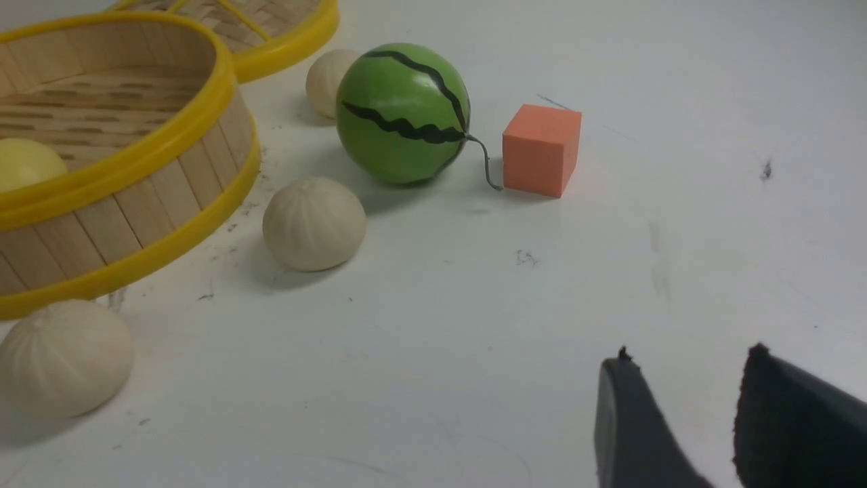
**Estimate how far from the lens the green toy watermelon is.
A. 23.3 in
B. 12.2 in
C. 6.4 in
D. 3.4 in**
B.

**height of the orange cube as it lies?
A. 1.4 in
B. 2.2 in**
A.

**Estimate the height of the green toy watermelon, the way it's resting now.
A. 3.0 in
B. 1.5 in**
A.

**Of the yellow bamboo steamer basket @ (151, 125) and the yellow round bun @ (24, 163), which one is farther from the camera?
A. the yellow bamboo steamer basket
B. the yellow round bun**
A.

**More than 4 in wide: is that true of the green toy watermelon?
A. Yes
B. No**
B.

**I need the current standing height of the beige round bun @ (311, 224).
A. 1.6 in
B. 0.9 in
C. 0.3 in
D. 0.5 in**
A.

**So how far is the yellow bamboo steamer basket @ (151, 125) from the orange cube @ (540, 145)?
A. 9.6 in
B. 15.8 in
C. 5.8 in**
A.

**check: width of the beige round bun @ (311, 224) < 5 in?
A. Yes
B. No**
A.

